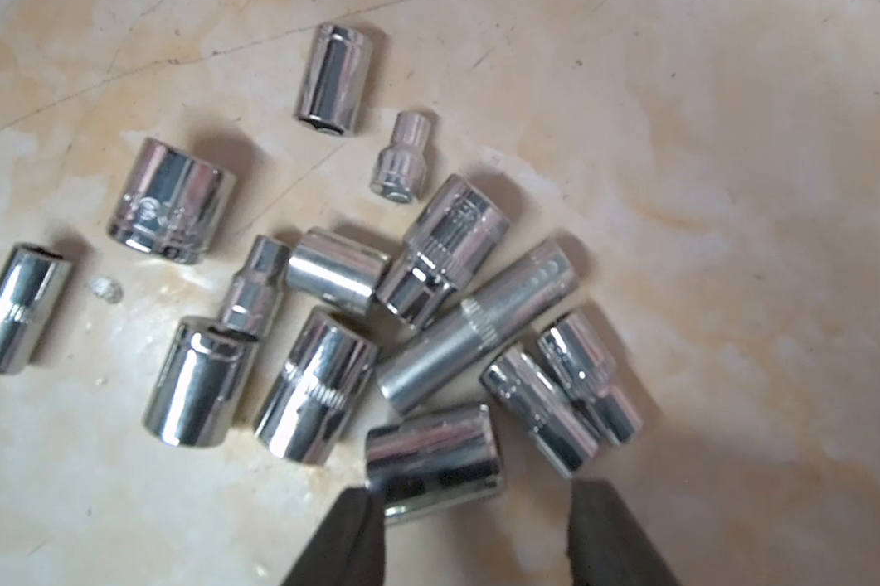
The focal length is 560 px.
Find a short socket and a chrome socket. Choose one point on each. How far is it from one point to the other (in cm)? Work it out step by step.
Short socket: at (24, 297), depth ≈ 12.1 cm
Chrome socket: at (455, 234), depth ≈ 11.6 cm
Difference in the image plane ≈ 9.5 cm
Depth difference = 12.1 - 11.6 = 0.5 cm
Distance = √(difference in the image plane² + depth difference²) = √(9.5² + 0.5²) = 9.5 cm
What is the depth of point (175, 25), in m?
0.139
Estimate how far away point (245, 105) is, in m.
0.135
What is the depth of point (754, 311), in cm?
12.2
